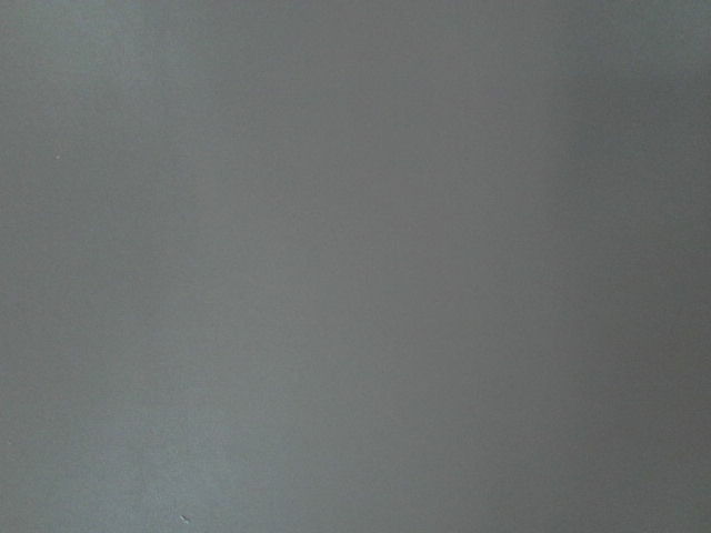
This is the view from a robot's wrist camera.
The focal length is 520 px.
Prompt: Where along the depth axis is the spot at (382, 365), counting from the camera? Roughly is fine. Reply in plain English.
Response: In this image, the depth of the spot at (382, 365) is roughly 34 cm.

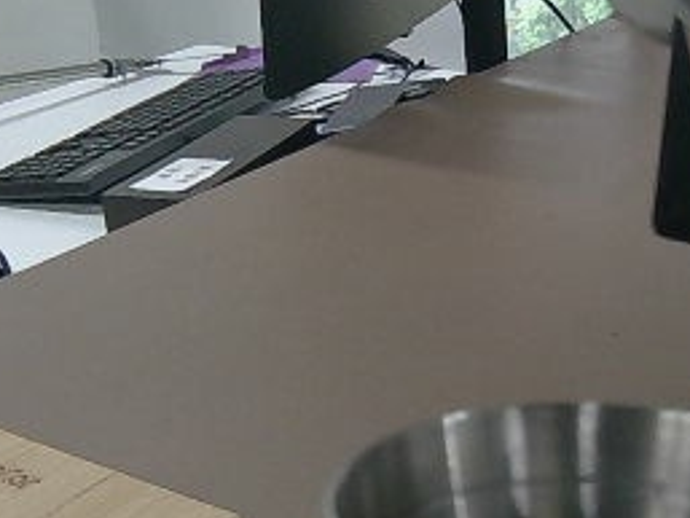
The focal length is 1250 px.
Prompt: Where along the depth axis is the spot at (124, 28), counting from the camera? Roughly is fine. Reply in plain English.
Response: In this image, the depth of the spot at (124, 28) is roughly 246 cm.

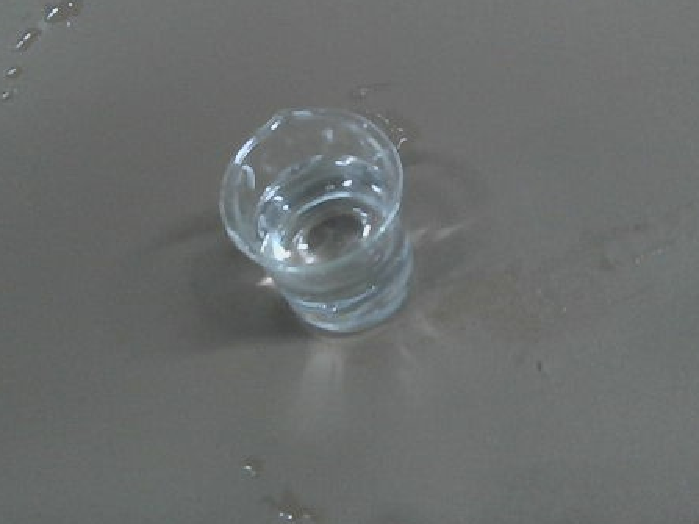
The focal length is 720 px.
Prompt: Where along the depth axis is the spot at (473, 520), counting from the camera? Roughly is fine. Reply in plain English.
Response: In this image, the depth of the spot at (473, 520) is roughly 21 cm.

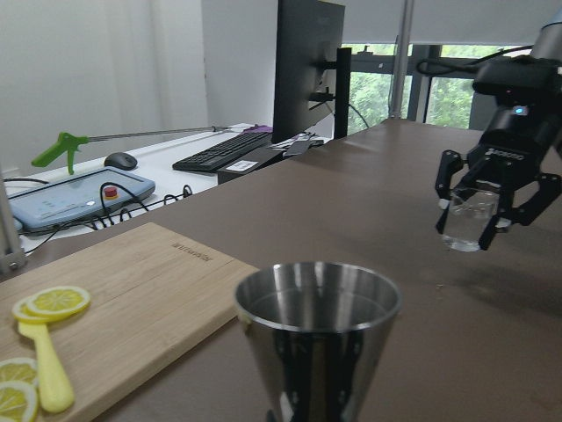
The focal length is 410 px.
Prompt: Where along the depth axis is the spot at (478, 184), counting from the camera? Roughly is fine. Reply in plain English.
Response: In this image, the depth of the spot at (478, 184) is roughly 48 cm.

